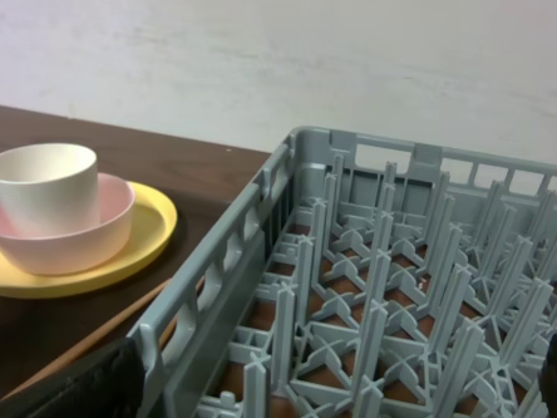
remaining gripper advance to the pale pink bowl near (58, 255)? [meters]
0.208
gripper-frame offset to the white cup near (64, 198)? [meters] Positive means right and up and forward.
-0.209, -0.041, 0.217
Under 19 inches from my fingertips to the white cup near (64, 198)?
Yes.
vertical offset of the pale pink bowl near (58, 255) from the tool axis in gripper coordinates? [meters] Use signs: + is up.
-0.086
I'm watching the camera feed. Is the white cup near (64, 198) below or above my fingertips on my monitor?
Above.
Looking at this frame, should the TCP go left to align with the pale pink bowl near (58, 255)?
Yes.
